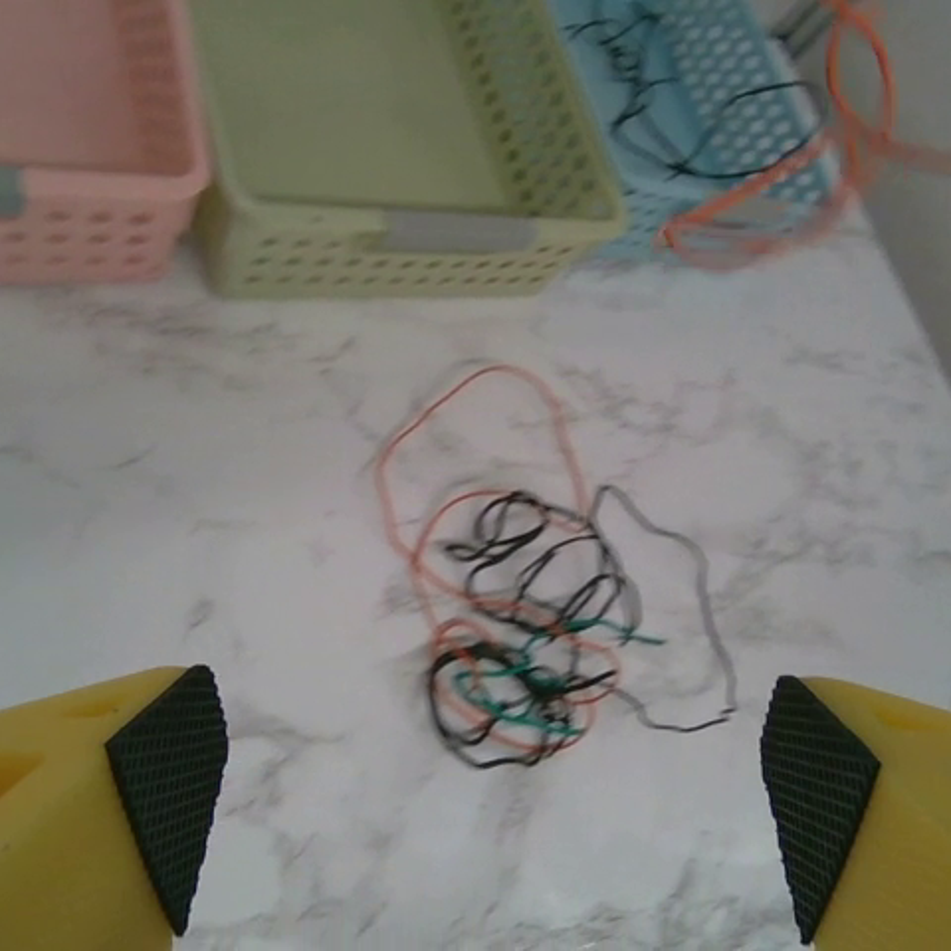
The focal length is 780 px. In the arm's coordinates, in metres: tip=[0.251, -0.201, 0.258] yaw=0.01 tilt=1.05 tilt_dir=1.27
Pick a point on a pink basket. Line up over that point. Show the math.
Pink basket: pixel (62, 98)
Going straight down, the gripper lands at: (189, 805)
Gap right in the picture ~ -0.116 m
Gap up in the picture ~ 0.304 m
Picture right, in the arm's axes = (cos(yaw), sin(yaw)) = (cos(0.01), sin(0.01)) = (1.000, 0.010)
Picture up, in the arm's axes = (-sin(yaw), cos(yaw)) = (-0.010, 1.000)
Move = gap right * picture right + gap up * picture up = -0.116 * (1.000, 0.010) + 0.304 * (-0.010, 1.000) = (-0.119, 0.303) m
New position = tip + move = (0.251, -0.201) + (-0.119, 0.303) = (0.132, 0.102) m
Distance to move = sqrt((-0.119)**2 + 0.303**2) = 0.326 m
Lined up before moving (within 0.02 m)? 0.326 >= 0.02, so no
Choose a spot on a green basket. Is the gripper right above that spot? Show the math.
Green basket: pixel (409, 149)
Going straight down, the gripper lands at: (189, 805)
Gap right in the picture ~ 0.058 m
Gap up in the picture ~ 0.363 m
Picture right, in the arm's axes = (cos(yaw), sin(yaw)) = (cos(0.01), sin(0.01)) = (1.000, 0.010)
Picture up, in the arm's axes = (-sin(yaw), cos(yaw)) = (-0.010, 1.000)
Move = gap right * picture right + gap up * picture up = 0.058 * (1.000, 0.010) + 0.363 * (-0.010, 1.000) = (0.054, 0.364) m
New position = tip + move = (0.251, -0.201) + (0.054, 0.364) = (0.305, 0.163) m
Distance to move = sqrt(0.054**2 + 0.364**2) = 0.368 m
Lined up (within 0.02 m)? 0.368 >= 0.02, so no
